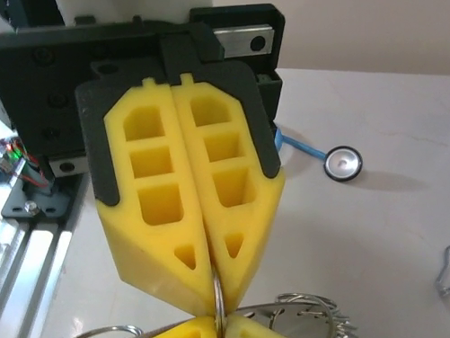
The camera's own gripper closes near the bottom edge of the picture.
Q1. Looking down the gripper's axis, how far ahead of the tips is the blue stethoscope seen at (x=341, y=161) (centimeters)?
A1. 34.5 centimeters.

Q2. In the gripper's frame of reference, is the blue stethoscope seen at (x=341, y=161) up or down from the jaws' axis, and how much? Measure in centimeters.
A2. 7.0 centimeters down.

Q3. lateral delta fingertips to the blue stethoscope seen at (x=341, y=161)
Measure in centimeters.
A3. 15.0 centimeters right.

